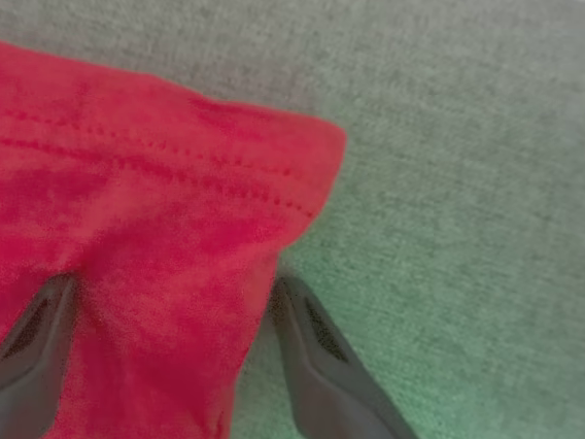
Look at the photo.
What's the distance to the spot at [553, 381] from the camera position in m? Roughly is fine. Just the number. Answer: 0.12
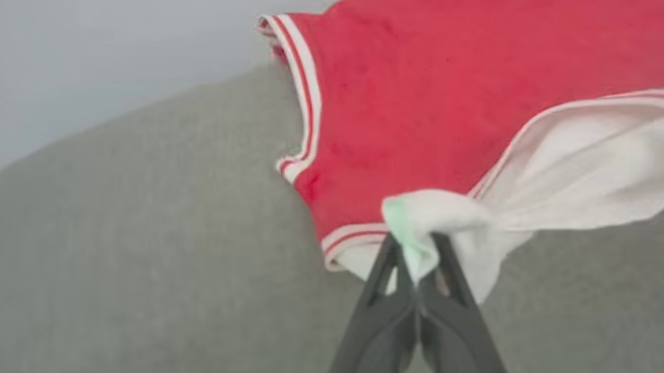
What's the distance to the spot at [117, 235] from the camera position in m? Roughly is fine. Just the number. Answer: 0.28
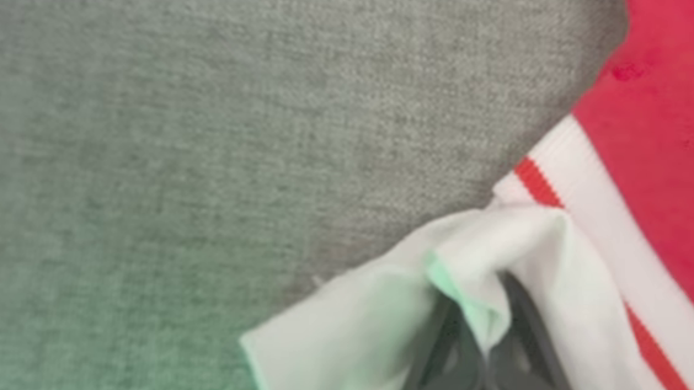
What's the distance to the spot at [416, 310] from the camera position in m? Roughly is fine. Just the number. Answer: 0.08
